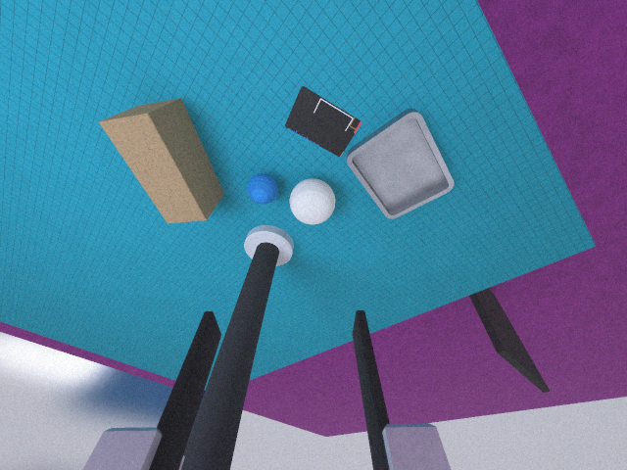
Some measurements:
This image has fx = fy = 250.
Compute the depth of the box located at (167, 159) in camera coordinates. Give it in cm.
around 28.9 cm

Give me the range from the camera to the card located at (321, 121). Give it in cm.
around 31.7 cm

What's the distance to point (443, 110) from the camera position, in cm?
around 29.8 cm

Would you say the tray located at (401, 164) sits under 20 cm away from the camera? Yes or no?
no

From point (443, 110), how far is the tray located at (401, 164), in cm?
around 7.9 cm

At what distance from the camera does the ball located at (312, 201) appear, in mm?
around 326 mm

